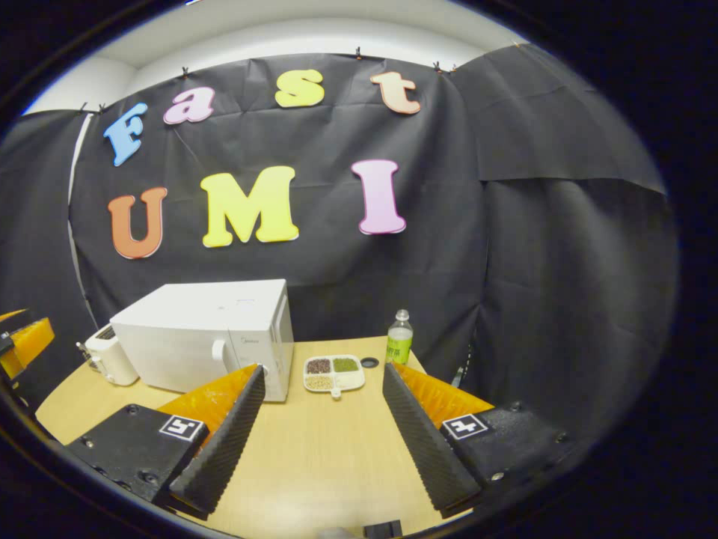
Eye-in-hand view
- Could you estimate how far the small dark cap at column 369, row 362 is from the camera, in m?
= 0.651
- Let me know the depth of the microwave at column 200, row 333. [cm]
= 37.1
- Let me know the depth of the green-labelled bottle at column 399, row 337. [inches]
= 21.8
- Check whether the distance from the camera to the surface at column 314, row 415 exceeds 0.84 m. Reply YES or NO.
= NO
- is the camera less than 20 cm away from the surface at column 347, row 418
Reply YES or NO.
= NO
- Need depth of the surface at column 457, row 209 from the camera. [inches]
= 34.1
